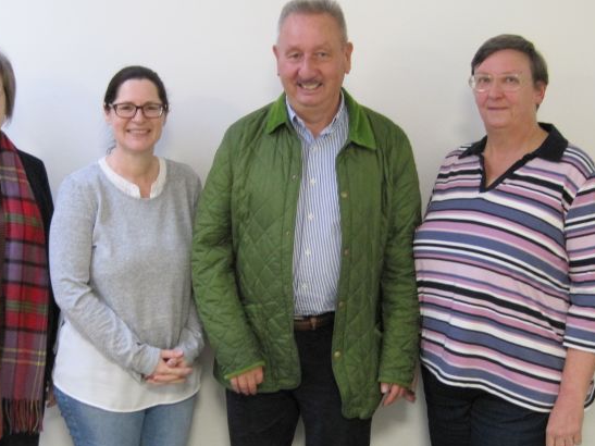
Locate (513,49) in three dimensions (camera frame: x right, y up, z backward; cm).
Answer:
(51, 41, -149)

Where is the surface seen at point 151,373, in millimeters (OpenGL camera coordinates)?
(-383, -396, -1594)

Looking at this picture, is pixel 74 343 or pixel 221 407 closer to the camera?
pixel 74 343

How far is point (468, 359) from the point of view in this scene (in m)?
1.48

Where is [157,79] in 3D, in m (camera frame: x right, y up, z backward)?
(-0.37, 0.38, -1.66)

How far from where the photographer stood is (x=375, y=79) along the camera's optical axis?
1.91 m

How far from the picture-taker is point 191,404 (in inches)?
69.6

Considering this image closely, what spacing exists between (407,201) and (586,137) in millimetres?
652

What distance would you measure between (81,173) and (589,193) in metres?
1.26

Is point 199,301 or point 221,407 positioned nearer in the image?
point 199,301

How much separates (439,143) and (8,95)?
48.9 inches

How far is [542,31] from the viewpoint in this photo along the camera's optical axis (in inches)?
72.6

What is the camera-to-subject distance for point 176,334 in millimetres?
1668

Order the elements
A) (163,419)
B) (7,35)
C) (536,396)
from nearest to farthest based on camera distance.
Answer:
(536,396), (163,419), (7,35)

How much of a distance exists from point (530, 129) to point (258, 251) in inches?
29.0

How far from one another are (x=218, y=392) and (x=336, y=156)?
2.97 feet

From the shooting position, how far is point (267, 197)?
156cm

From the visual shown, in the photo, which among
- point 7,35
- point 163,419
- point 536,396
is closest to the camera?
point 536,396

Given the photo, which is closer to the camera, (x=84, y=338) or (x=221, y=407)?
(x=84, y=338)

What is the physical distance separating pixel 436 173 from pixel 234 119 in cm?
66

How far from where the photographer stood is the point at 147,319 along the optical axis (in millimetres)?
1612

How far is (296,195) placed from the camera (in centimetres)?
155

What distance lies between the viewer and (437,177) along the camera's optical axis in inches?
67.1
